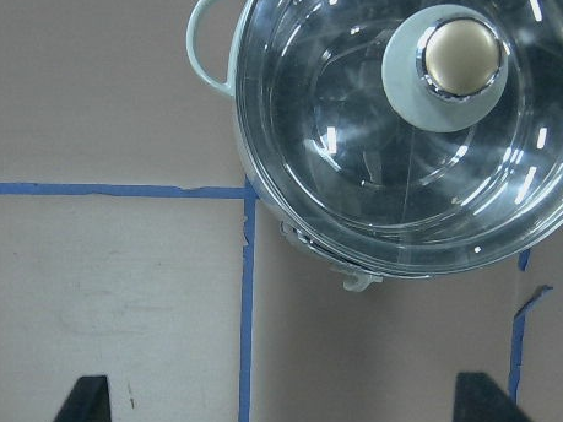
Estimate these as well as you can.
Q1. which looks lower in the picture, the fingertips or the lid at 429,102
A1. the fingertips

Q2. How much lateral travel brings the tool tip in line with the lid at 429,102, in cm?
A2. 8.6 to the right

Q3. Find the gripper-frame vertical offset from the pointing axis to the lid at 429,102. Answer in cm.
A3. 8.5 up

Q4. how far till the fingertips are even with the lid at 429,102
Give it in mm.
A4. 170

